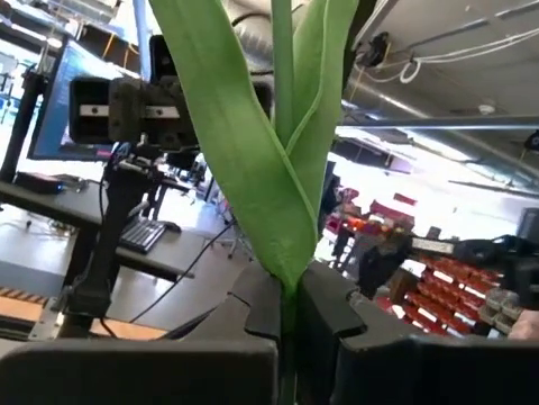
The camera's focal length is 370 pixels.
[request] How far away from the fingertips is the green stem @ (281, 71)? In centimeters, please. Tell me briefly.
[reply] From the end effector fingertips to the green stem @ (281, 71) it is 5.6 centimeters.
